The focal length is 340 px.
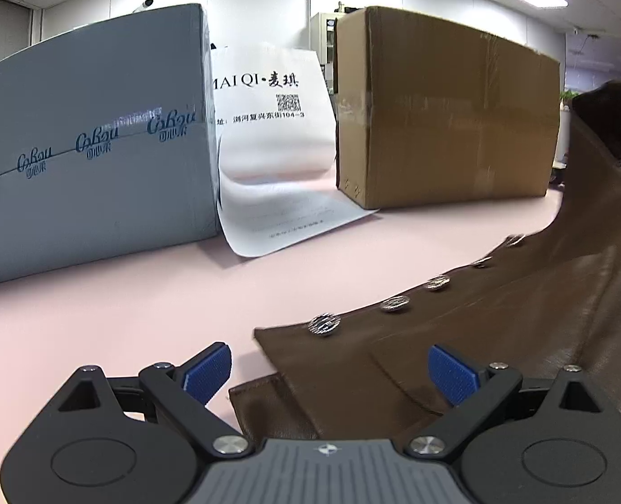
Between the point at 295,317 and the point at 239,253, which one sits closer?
the point at 295,317

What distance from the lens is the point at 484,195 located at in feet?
1.645

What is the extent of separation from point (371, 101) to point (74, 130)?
354mm

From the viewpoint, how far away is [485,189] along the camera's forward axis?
1.626ft

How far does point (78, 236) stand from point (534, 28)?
20.994ft

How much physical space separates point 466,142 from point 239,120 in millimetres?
387

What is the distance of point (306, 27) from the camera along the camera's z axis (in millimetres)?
3369

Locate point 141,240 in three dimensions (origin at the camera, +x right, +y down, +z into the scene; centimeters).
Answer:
(-20.3, -1.5, 37.0)

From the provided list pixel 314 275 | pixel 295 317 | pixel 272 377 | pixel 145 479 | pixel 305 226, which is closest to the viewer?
pixel 145 479

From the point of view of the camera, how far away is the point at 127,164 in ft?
1.067

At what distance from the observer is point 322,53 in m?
3.255

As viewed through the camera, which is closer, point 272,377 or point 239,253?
point 272,377

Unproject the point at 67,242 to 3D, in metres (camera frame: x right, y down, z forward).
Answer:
(-0.299, -0.015, 0.335)

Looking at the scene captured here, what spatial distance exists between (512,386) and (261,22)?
4205mm

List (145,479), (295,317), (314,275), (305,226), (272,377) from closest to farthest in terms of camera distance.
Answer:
(145,479) < (272,377) < (295,317) < (314,275) < (305,226)

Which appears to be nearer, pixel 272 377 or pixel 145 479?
pixel 145 479

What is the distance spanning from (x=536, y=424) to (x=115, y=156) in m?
0.399

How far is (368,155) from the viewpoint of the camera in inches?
16.63

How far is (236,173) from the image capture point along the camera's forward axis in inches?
22.78

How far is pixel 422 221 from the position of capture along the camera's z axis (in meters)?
0.427

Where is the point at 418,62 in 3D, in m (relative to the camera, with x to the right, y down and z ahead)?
(0.138, -0.251, 0.377)

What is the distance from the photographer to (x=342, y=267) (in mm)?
328

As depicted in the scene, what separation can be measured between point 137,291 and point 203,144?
17.0 cm
